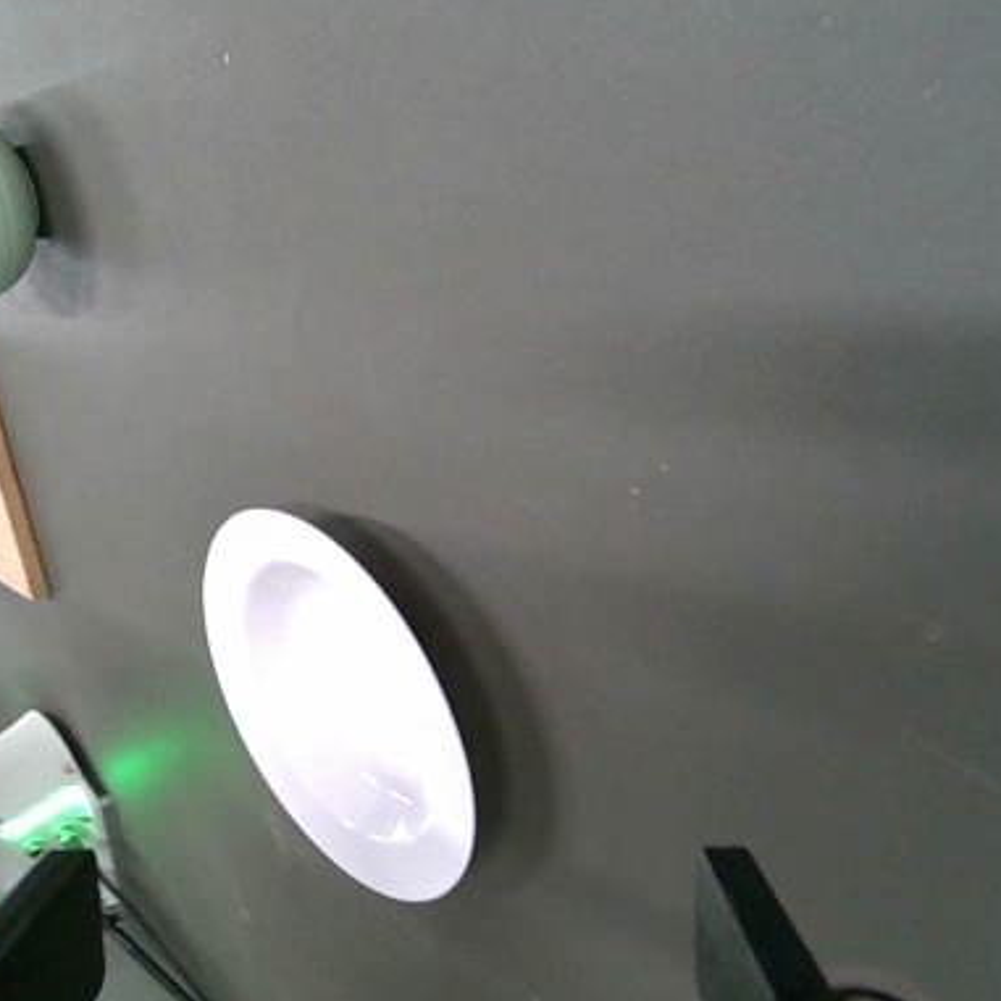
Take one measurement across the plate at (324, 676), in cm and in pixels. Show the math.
Physical span ≈ 21.7 cm
Opposite edges: (241, 512), (434, 898)
Span in pixels = √((434 − 241)² + (898 − 512)²) = 432 px
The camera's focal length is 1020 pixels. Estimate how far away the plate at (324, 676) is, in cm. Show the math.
Distance = focal length × physical span / span in pixels = 1020 × 21.7 / 432 = 51.2 cm
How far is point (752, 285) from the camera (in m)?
0.30
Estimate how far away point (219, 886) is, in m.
0.83
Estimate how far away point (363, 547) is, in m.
0.51
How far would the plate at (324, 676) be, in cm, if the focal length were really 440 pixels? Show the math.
Distance = focal length × physical span / span in pixels = 440 × 21.7 / 432 = 22.1 cm
